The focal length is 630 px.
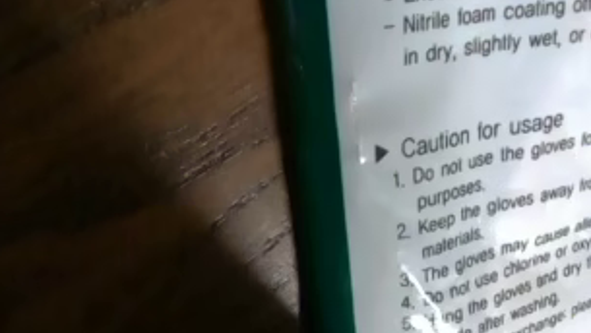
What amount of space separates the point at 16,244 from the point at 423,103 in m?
0.05

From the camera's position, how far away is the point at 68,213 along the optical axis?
0.07 meters

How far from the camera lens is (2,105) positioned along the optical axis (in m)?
0.07

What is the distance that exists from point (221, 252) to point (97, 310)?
0.02 m

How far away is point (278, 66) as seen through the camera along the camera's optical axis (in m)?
0.08

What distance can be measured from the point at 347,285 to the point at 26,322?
40mm

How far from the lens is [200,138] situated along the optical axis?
0.08 meters

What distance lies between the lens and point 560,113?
3.50 inches

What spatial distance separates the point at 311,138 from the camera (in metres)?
0.08

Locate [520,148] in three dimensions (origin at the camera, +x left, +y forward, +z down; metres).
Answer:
(-0.032, 0.088, -0.003)

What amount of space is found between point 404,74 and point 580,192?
3.6cm

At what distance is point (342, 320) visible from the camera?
0.09 m

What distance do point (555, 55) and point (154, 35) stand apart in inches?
2.09

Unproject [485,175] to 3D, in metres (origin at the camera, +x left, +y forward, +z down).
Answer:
(-0.026, 0.086, 0.001)

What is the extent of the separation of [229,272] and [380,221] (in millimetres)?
21

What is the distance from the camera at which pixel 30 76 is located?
0.228 ft

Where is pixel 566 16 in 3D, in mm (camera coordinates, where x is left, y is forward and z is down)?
(-37, 85, -20)

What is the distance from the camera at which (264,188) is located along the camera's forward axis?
0.266 ft
